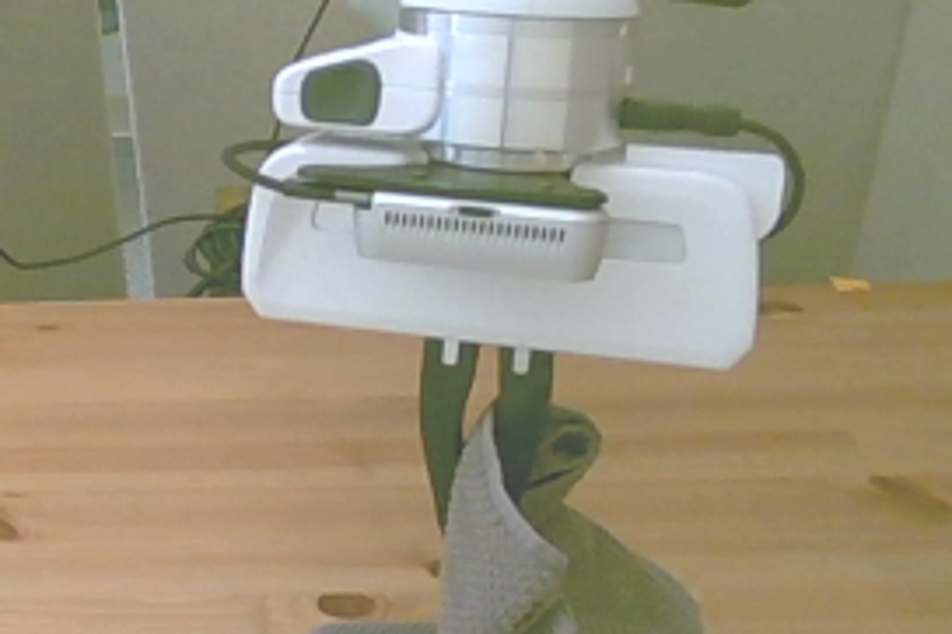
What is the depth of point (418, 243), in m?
0.53
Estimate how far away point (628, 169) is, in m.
0.50
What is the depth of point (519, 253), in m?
0.52
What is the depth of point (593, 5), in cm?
46.9
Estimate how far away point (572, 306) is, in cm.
51.6
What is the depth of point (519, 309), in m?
0.52
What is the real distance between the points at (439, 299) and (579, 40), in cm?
11.2
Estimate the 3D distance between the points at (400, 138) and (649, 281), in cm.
10.7
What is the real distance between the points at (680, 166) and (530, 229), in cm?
5.9
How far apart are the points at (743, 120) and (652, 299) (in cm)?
7.2
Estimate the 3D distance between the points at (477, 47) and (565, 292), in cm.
10.1
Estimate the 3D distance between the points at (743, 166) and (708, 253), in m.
0.04
